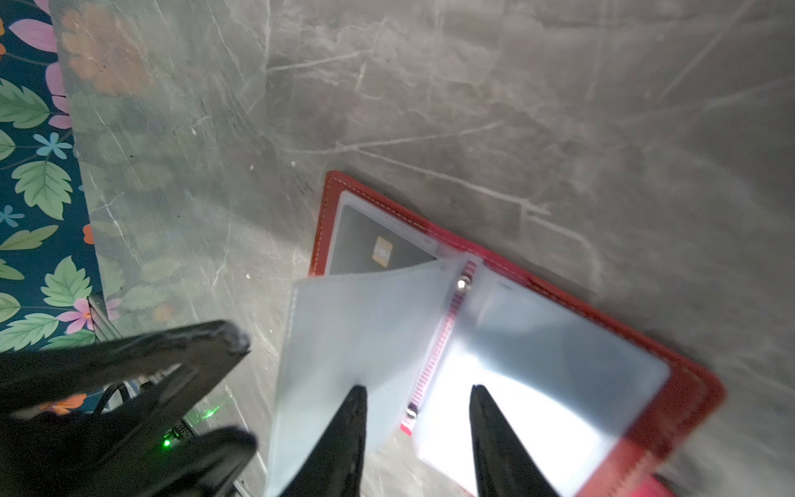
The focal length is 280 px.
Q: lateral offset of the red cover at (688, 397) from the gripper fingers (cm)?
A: Roughly 8.5 centimetres right.
